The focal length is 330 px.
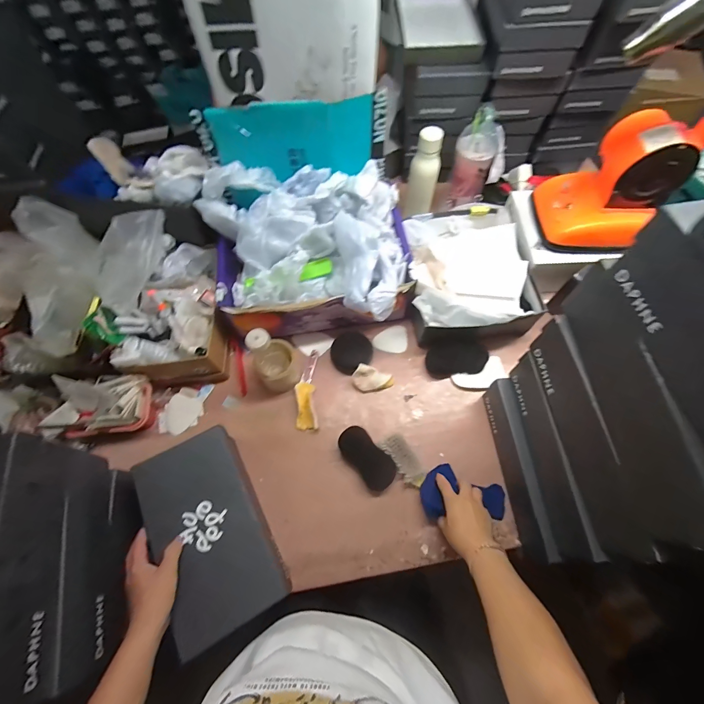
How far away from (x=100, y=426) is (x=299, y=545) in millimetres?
441

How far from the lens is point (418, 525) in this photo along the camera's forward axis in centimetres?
60.8

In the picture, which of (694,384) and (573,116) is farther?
(573,116)

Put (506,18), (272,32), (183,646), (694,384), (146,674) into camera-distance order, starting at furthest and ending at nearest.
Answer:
(506,18), (272,32), (183,646), (146,674), (694,384)

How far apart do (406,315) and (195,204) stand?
1.662 feet

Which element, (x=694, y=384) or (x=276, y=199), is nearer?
(x=694, y=384)

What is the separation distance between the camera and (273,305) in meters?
0.674

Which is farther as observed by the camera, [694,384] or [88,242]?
[88,242]

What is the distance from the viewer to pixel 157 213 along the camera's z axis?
2.264 ft

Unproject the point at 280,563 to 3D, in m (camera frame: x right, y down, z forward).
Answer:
(-0.121, 0.358, 0.566)

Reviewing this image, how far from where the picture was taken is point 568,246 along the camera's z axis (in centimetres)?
70.5

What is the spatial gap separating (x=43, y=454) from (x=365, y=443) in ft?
1.611

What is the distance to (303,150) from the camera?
681 millimetres

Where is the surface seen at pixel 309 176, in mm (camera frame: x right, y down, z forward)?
(-86, -360, 684)

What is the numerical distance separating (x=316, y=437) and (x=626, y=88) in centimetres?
104.9

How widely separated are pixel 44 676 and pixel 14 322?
652 millimetres

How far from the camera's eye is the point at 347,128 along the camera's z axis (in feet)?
2.145

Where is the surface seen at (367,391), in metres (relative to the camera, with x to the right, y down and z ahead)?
(0.033, 0.084, 0.713)

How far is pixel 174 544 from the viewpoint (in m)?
0.496

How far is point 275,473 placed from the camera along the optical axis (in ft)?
2.176

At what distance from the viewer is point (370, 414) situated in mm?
708

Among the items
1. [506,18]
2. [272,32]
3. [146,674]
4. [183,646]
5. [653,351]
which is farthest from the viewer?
[506,18]

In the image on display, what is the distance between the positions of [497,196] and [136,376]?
946 mm
